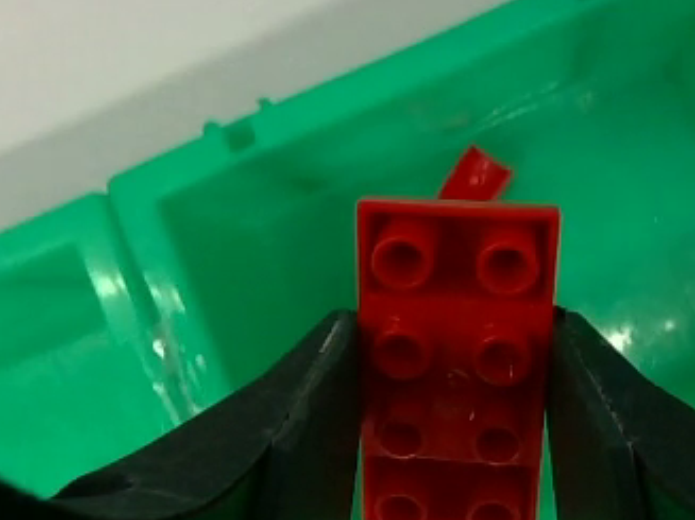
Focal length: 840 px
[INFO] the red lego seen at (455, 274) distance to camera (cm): 13.4
